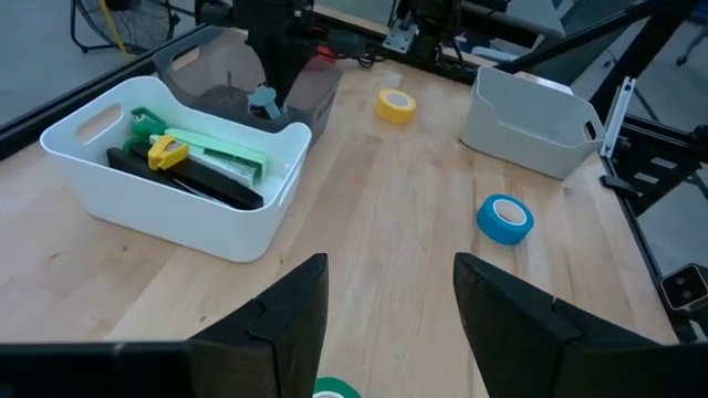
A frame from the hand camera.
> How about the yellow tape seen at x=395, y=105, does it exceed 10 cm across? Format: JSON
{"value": false}
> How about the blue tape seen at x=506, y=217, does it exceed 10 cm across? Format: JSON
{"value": false}
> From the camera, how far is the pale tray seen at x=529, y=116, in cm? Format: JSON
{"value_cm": 63.1}
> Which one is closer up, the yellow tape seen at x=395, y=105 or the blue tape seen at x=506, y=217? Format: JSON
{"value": "blue tape"}
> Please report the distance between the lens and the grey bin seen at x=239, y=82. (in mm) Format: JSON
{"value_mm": 526}
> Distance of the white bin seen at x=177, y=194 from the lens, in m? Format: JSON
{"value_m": 0.274}
